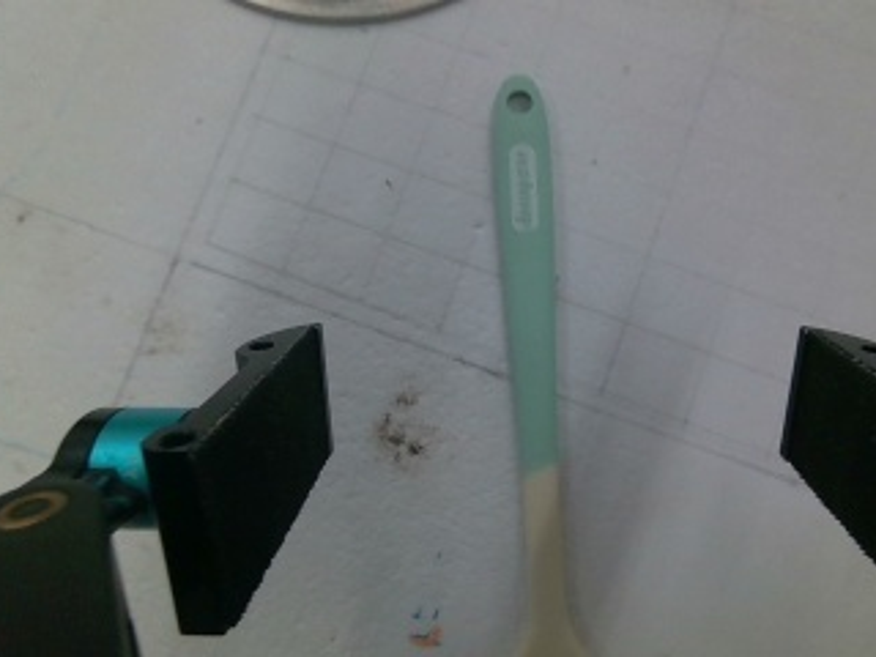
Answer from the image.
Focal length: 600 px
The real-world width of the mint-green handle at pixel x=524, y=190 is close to 1.4 centimetres.
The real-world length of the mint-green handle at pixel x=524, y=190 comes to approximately 10.9 centimetres.
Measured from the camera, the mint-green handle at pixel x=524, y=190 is 16.5 centimetres away.
